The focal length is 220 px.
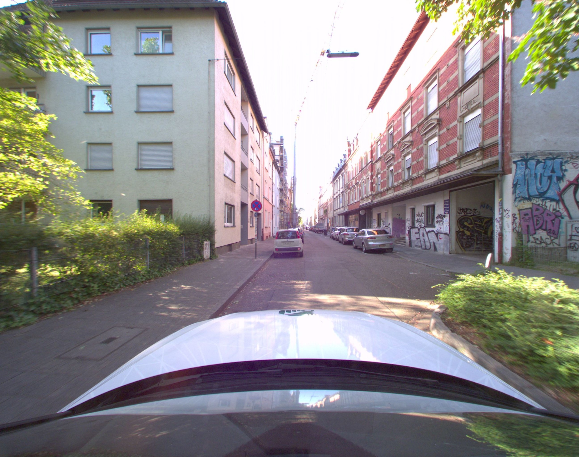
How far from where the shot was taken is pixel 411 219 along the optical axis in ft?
50.2

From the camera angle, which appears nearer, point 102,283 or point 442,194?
point 102,283

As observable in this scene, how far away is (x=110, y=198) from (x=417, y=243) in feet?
58.6

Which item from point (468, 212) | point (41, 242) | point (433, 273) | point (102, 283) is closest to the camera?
point (41, 242)

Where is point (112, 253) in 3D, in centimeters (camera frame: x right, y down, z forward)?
(-409, 59, 489)

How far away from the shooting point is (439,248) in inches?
481

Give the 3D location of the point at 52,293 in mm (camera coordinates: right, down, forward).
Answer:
(-4165, 1140, 3743)

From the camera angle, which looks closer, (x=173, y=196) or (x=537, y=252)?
(x=537, y=252)

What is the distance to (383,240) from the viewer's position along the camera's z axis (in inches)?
498

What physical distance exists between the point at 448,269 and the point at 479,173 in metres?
3.90

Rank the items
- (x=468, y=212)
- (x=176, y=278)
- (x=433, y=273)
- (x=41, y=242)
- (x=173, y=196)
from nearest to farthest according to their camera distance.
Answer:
1. (x=41, y=242)
2. (x=176, y=278)
3. (x=433, y=273)
4. (x=173, y=196)
5. (x=468, y=212)

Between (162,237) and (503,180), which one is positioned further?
(503,180)

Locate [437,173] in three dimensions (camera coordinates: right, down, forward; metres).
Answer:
(8.23, -3.02, 12.41)

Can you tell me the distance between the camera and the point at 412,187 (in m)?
15.1

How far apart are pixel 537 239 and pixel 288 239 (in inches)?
381

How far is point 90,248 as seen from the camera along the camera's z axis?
435 cm

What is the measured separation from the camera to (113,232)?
15.6 feet

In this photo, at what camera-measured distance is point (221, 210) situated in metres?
11.3

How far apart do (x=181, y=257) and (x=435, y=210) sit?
13.5m

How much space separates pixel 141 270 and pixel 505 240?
40.9 feet

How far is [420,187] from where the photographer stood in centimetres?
1195

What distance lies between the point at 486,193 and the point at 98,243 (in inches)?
620

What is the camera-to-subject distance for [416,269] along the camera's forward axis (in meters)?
8.22
